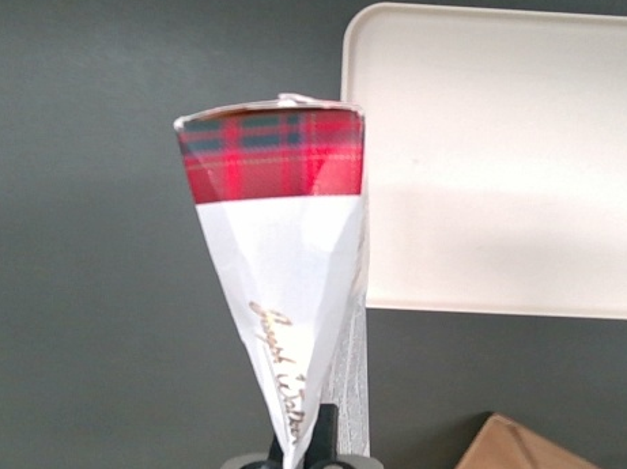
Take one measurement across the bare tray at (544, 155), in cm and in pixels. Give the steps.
Actual size ≈ 26.8 cm
Edge pixels: (547, 315), (562, 13)
Size in pixels = √((562 − 547)² + (315 − 13)²) = 302 px
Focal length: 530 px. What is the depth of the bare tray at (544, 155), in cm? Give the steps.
Distance from the camera = focal length × actual size ÷ size in pixels = 530 × 26.8 ÷ 302 = 47.0 cm
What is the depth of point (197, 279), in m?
0.498
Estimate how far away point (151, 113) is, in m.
0.464
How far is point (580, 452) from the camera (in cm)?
53.4
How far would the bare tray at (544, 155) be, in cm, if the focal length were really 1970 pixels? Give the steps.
Distance from the camera = focal length × actual size ÷ size in pixels = 1970 × 26.8 ÷ 302 = 174.8 cm
